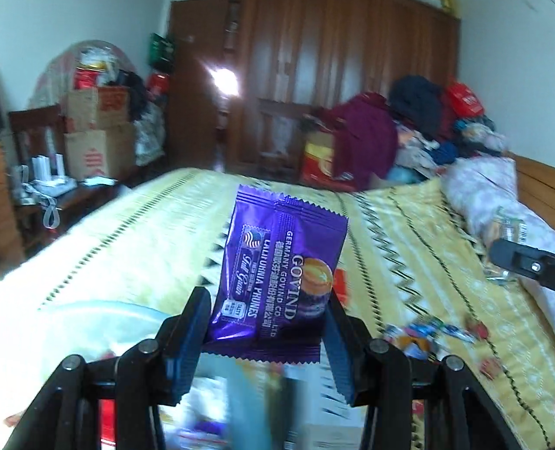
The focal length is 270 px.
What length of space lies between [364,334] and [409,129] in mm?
1833

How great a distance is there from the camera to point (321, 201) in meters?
1.187

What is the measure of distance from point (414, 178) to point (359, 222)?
2.660 ft

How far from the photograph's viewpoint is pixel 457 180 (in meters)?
1.083

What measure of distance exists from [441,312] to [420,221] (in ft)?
2.137

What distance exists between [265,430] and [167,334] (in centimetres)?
20.0

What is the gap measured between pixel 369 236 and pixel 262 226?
0.899 m

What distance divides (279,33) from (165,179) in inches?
60.28

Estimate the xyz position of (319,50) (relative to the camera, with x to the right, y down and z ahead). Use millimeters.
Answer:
(349, -1362, 1751)

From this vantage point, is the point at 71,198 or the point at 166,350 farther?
the point at 71,198

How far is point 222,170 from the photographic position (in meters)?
2.168

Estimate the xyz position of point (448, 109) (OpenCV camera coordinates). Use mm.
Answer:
(1218, -813, 1478)

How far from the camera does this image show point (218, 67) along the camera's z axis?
206.2 centimetres

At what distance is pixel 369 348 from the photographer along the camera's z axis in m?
0.076

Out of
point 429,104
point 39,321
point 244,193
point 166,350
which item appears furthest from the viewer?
point 429,104

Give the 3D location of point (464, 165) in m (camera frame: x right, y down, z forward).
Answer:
(0.938, -0.299, 1.074)

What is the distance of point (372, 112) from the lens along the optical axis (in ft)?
5.192

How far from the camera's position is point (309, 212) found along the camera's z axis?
116mm

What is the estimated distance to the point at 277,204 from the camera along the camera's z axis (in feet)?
0.375

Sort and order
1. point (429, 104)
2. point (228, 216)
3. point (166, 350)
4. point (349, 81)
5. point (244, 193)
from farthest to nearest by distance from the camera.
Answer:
point (349, 81) > point (429, 104) > point (228, 216) > point (244, 193) > point (166, 350)

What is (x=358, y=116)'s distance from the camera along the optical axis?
5.213 ft

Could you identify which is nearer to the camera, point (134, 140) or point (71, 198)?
point (71, 198)

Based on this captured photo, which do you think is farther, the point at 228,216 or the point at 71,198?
the point at 71,198
